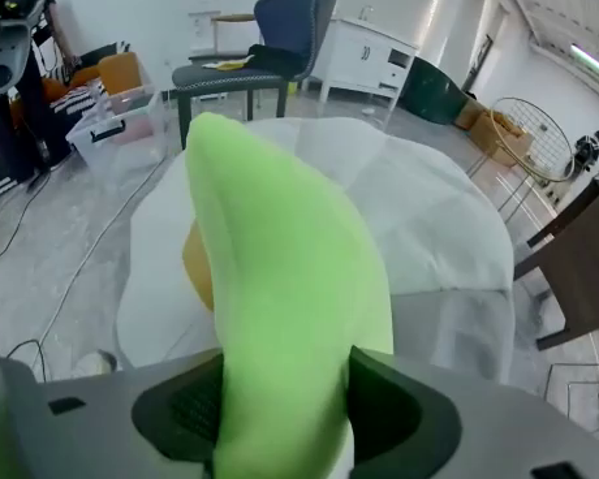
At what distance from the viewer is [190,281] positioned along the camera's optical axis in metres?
0.32

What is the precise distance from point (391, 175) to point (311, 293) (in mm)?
488

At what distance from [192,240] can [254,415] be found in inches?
14.50

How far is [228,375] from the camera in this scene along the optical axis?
8.7cm

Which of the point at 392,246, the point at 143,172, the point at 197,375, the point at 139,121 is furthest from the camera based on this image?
the point at 143,172

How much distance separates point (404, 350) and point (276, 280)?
30.7 centimetres

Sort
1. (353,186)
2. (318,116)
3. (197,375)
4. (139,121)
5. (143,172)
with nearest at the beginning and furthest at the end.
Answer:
(197,375), (353,186), (139,121), (143,172), (318,116)

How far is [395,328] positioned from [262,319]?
1.056 feet

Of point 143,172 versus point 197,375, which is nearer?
point 197,375

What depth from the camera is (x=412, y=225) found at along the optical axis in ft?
1.38

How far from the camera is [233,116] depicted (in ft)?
4.17

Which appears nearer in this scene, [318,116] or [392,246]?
[392,246]

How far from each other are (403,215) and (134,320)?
1.965 feet

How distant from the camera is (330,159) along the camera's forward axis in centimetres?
52.9

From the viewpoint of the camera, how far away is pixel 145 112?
0.63 metres

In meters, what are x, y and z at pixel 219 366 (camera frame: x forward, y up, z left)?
(0.083, -0.063, 0.040)

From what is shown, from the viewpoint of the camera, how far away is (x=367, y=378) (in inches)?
2.96

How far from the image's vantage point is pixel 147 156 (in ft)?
2.76

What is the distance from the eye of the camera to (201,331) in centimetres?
27.2

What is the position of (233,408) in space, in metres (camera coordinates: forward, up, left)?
(0.079, -0.088, 0.035)

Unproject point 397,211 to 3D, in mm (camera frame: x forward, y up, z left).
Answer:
(445, 69, -236)

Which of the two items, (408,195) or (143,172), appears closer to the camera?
(408,195)

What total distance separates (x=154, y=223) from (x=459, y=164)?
2152mm
